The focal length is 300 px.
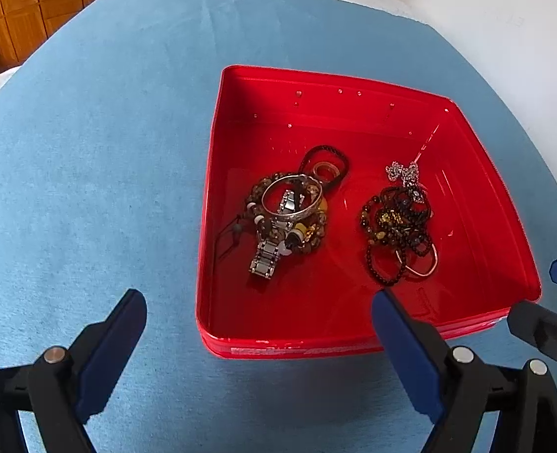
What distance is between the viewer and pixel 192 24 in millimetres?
417

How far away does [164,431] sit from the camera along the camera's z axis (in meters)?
0.14

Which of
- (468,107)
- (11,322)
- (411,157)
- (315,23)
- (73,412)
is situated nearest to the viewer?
(73,412)

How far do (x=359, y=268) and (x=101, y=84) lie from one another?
0.36 meters

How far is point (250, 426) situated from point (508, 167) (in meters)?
0.45

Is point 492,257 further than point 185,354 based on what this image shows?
Yes

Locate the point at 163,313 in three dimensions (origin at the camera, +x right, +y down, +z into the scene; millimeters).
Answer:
(-75, 59, 186)

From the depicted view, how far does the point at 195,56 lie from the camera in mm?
355

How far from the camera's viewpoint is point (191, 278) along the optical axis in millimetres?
202

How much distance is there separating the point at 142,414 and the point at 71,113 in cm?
31.5

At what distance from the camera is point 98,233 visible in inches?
8.12

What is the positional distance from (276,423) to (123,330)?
0.12 m

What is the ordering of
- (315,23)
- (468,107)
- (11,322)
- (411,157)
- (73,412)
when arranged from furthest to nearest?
(315,23), (468,107), (411,157), (11,322), (73,412)

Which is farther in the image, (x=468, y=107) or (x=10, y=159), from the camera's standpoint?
(x=468, y=107)

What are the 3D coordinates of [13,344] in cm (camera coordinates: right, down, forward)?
(-19.2, 9.1, 14.6)

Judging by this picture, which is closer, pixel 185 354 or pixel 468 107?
pixel 185 354

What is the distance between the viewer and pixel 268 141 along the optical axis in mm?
281

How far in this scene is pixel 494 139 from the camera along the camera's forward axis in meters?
0.38

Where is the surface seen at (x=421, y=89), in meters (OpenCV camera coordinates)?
(0.230, -0.213, 0.406)

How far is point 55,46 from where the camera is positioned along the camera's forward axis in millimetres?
359

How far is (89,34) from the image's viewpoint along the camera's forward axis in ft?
1.25

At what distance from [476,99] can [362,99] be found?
358 millimetres

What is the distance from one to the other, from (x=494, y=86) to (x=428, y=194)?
55.2 cm
